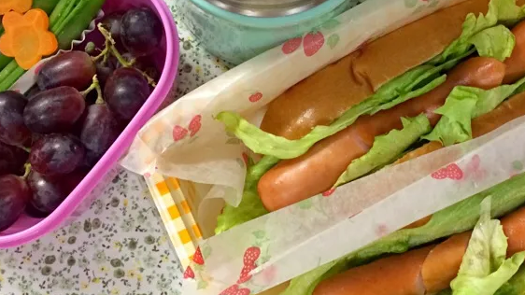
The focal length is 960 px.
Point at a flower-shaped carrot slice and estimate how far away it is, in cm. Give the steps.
Location: (27, 37)
Edges: (26, 13), (27, 69)
Size in the image = √((27 - 26)² + (69 - 13)²) = 56 px
True size ≈ 2.1 cm
Distance = focal length × true size / size in the image = 960 × 2.1 / 56 = 36.0 cm
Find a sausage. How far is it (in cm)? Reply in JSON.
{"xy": [519, 236], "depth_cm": 34.3}
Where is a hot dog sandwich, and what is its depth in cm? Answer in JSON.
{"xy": [417, 92], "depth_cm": 34.9}
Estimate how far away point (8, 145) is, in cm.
35.1
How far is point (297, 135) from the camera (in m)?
0.347
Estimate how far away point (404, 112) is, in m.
0.357
